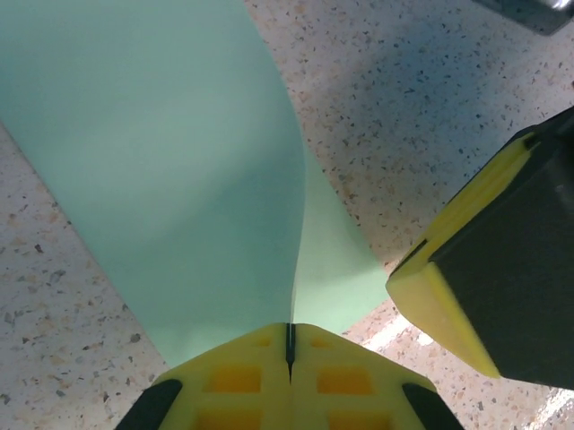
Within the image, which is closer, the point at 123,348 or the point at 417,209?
the point at 123,348

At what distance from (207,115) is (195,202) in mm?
37

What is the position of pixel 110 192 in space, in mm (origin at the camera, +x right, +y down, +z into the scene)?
(-68, -9, 134)

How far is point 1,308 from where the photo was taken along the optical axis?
12.4 centimetres

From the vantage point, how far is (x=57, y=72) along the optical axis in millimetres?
134

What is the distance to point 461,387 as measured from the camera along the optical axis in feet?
0.515

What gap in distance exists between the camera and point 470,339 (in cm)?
9.0

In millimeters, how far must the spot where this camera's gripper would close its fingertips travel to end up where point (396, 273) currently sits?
46

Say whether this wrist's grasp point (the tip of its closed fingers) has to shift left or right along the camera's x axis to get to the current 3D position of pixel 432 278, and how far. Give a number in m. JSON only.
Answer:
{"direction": "right", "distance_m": 0.036}

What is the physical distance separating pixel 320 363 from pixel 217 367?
2.0cm

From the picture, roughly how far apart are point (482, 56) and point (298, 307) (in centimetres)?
15.3

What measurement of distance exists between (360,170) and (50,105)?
0.127 metres

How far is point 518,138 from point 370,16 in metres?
0.094

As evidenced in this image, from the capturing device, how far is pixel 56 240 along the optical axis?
0.129 m

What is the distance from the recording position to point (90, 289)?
13.0 centimetres

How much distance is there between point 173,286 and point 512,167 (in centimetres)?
11.9

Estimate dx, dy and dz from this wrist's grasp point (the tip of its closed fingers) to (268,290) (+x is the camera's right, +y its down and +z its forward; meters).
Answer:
(-0.009, -0.003, 0.050)

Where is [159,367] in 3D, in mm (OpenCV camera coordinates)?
(-49, 59, 132)

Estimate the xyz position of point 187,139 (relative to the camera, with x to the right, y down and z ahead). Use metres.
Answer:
(-0.040, -0.031, 0.141)

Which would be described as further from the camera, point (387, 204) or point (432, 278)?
point (387, 204)

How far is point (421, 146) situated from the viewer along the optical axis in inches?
6.40

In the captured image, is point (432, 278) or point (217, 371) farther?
point (432, 278)

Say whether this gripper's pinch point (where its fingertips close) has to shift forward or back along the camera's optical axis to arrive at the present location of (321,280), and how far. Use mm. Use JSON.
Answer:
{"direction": "forward", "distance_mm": 55}

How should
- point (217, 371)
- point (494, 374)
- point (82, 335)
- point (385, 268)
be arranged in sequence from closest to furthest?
point (217, 371)
point (494, 374)
point (82, 335)
point (385, 268)

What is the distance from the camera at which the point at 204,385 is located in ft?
0.207

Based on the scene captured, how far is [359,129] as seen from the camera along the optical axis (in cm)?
15.7

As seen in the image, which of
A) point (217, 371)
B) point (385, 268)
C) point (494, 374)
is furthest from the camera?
point (385, 268)
